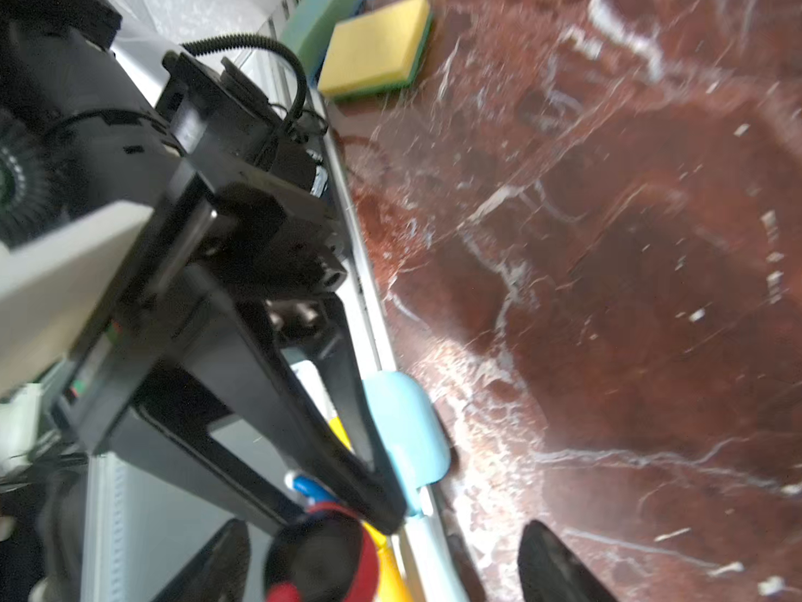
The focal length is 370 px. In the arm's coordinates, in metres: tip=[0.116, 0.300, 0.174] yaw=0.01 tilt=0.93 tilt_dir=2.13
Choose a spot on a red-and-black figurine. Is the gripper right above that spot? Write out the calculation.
Red-and-black figurine: at (317, 572)
Where the gripper would land: (374, 535)
Error right in the image ~ -0.006 m
Error up in the image ~ -0.005 m
Image right, in the arm's axes = (cos(yaw), sin(yaw)) = (cos(0.01), sin(0.01)) = (1.000, 0.010)
Image up, in the arm's axes = (-sin(yaw), cos(yaw)) = (-0.010, 1.000)
Move = error right * image right + error up * image up = -0.006 * (1.000, 0.010) + (-0.005) * (-0.010, 1.000) = (-0.006, -0.005) m
Target = tip + move = (0.116, 0.300) + (-0.006, -0.005) = (0.110, 0.295) m
Distance to move = sqrt((-0.006)**2 + (-0.005)**2) = 0.008 m
Lined up (within 0.02 m)? 0.008 < 0.02, so yes
